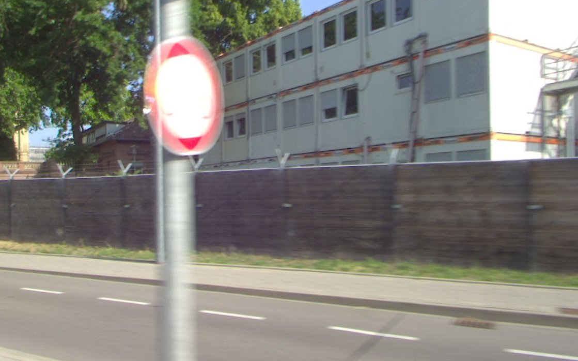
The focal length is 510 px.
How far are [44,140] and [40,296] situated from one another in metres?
16.0

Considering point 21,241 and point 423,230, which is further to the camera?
point 21,241

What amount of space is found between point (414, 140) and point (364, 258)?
7.67 metres

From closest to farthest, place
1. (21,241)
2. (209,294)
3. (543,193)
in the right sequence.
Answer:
(209,294), (543,193), (21,241)

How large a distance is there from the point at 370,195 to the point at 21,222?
11.5m

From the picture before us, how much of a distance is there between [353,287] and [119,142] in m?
40.6

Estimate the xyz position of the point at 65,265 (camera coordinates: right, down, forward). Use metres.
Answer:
(-5.33, 1.94, 11.48)

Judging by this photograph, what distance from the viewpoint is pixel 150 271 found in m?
10.4

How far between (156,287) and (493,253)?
644cm

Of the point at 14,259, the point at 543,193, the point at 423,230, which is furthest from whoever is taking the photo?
the point at 14,259

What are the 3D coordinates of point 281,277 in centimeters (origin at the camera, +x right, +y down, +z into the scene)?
(-16, 177, 958)

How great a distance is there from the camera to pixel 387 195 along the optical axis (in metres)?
11.1

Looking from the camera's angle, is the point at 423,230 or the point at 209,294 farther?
the point at 423,230

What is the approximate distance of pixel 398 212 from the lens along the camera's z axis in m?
11.0

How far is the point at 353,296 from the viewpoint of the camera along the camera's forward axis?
813 cm

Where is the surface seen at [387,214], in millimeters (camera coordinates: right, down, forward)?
(2033, 689, 11067)

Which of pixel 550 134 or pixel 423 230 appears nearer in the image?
pixel 423 230

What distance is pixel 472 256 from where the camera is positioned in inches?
410

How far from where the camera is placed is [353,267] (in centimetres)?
1024

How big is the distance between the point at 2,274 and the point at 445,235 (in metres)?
9.57

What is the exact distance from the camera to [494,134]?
16053 millimetres

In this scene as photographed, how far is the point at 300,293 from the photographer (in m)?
8.33

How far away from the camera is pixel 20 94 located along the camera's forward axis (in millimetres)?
54035
